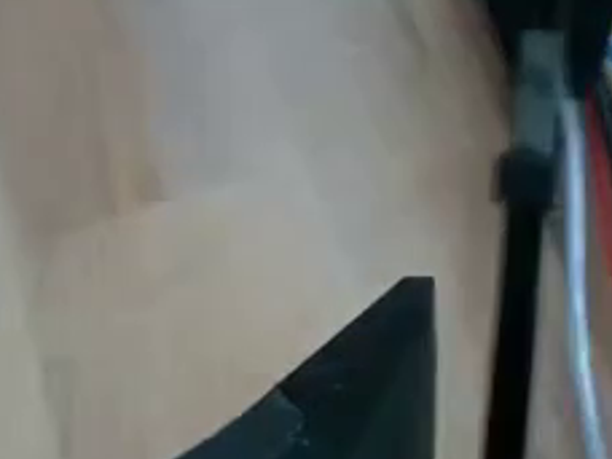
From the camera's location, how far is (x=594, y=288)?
5.86 inches

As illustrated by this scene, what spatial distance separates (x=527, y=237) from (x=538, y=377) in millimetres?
25

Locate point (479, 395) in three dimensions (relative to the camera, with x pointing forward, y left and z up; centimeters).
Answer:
(14.6, -2.9, -2.8)

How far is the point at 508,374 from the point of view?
0.481ft

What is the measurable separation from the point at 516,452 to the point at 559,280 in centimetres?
3.0

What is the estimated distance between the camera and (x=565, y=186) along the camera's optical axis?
0.507 ft

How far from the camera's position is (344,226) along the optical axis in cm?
15.7

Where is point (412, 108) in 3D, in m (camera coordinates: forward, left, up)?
(0.162, -0.020, 0.023)

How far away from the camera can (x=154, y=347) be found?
6.08 inches

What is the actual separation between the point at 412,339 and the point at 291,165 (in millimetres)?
81

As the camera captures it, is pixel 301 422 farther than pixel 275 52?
No

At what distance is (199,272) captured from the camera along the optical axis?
157mm

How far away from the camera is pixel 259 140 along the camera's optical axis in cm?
16.3

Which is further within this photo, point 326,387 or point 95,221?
point 95,221

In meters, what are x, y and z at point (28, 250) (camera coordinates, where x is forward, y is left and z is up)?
(0.162, 0.047, -0.003)

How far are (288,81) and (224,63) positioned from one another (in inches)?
0.51

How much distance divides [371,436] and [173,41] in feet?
0.394

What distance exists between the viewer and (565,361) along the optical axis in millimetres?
146

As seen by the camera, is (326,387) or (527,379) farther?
(527,379)

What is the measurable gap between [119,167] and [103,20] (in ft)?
0.101

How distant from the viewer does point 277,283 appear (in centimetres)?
15.5

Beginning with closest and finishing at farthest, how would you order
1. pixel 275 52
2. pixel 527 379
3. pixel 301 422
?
pixel 301 422, pixel 527 379, pixel 275 52

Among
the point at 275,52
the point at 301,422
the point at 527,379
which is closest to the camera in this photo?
the point at 301,422
